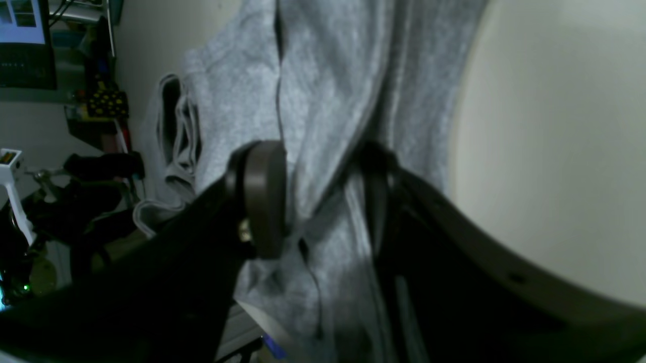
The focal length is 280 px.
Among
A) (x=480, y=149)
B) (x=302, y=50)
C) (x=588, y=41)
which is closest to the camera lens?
(x=588, y=41)

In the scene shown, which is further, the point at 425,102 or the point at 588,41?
the point at 425,102

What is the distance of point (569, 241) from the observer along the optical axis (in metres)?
0.075

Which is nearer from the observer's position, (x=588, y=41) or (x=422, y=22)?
(x=588, y=41)

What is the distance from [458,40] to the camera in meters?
0.090

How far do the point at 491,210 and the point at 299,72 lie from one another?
0.101 m

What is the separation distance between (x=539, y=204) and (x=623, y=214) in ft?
0.056

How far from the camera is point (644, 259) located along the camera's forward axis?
65 mm

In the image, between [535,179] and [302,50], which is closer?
[535,179]

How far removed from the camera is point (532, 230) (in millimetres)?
82

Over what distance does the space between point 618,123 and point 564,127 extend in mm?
10

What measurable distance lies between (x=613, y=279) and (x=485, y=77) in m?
0.064

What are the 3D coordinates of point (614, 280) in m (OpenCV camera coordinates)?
(0.074, 0.025, 0.069)

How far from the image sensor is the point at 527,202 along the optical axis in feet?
0.268

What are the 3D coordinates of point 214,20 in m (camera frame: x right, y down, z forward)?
(-0.089, -0.130, 0.222)

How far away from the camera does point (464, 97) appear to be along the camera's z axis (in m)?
0.091

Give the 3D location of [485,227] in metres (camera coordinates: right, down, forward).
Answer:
(0.053, 0.015, 0.091)

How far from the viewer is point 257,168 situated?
0.279ft

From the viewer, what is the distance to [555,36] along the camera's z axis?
0.235 feet

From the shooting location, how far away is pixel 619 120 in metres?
0.065

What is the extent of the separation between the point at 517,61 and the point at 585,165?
3.4 centimetres

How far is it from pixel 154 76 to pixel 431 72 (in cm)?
41.0

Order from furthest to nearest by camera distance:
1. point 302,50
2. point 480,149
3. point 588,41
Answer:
point 302,50 > point 480,149 > point 588,41
